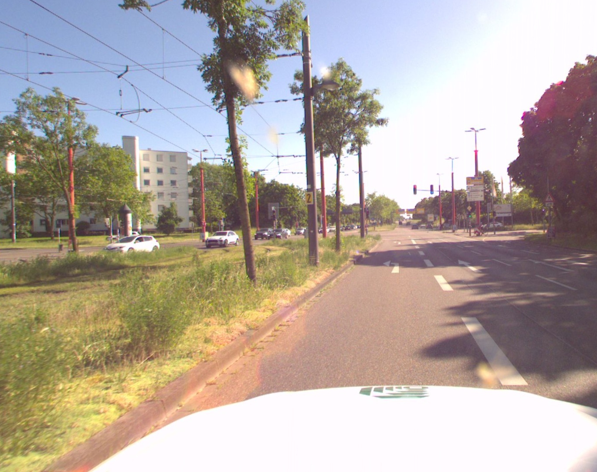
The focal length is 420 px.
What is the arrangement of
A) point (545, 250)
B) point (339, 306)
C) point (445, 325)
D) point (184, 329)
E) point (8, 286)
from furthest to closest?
1. point (545, 250)
2. point (8, 286)
3. point (339, 306)
4. point (445, 325)
5. point (184, 329)

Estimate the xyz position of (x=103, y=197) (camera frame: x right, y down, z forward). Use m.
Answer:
(-29.13, -6.03, 74.07)

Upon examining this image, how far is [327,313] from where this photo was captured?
24.5 ft

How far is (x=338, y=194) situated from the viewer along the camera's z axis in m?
19.5

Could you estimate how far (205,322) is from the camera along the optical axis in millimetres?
6102

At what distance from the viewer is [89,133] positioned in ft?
72.0

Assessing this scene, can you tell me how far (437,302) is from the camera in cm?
801

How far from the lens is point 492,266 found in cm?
1472

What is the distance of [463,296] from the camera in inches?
341

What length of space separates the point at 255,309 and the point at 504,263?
12.0 meters

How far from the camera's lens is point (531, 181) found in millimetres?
36206

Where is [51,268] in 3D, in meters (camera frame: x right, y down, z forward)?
(-7.50, 0.99, 15.39)

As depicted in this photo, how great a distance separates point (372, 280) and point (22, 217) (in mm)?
88425

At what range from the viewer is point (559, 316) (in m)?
6.29

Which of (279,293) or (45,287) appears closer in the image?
(279,293)

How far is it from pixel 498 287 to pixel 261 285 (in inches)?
219

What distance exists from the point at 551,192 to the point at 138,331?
3614cm

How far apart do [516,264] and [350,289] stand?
846cm

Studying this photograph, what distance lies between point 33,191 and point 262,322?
8259 cm

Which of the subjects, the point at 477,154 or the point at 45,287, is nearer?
the point at 45,287

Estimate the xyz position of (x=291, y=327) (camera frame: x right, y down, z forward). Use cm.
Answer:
(-4, 138, 666)

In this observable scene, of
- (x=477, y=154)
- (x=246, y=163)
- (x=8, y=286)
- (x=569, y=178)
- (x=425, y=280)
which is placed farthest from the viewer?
(x=477, y=154)

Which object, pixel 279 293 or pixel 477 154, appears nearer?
pixel 279 293
